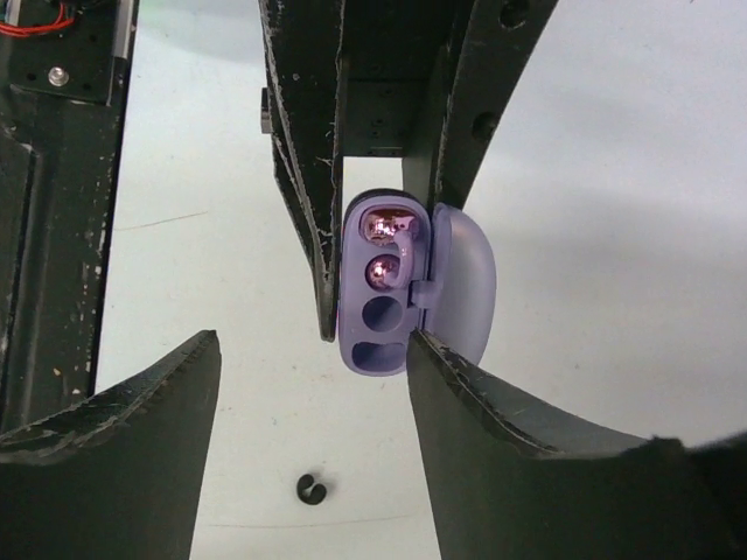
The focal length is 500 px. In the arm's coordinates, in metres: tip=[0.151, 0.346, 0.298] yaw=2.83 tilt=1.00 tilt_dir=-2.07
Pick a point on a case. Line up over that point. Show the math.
Case: at (382, 293)
Where the gripper would land: (222, 331)
Gap right in the image ≈ 0.024 m
Gap up in the image ≈ 0.014 m
Image right, in the arm's axes = (cos(yaw), sin(yaw)) = (cos(2.83), sin(2.83)) = (-0.952, 0.307)
Image up, in the arm's axes = (-sin(yaw), cos(yaw)) = (-0.307, -0.952)
Move = gap right × image right + gap up × image up = 0.024 × (-0.952, 0.307) + 0.014 × (-0.307, -0.952) = (-0.027, -0.006) m
Target = tip + move = (0.151, 0.346) + (-0.027, -0.006) = (0.124, 0.340) m
Length of the move = √((-0.027)² + (-0.006)²) = 0.028 m
Already lined up (within 0.02 m)? 0.028 ≥ 0.02, so no
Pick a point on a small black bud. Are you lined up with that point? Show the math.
Small black bud: at (313, 491)
Where the gripper would land: (222, 331)
Gap right in the image ≈ 0.078 m
Gap up in the image ≈ -0.137 m
Image right, in the arm's axes = (cos(yaw), sin(yaw)) = (cos(2.83), sin(2.83)) = (-0.952, 0.307)
Image up, in the arm's axes = (-sin(yaw), cos(yaw)) = (-0.307, -0.952)
Move = gap right × image right + gap up × image up = 0.078 × (-0.952, 0.307) + (-0.137) × (-0.307, -0.952) = (-0.032, 0.154) m
Target = tip + move = (0.151, 0.346) + (-0.032, 0.154) = (0.119, 0.500) m
Length of the move = √((-0.032)² + 0.154²) = 0.157 m
Lined up (within 0.02 m)? 0.157 ≥ 0.02, so no
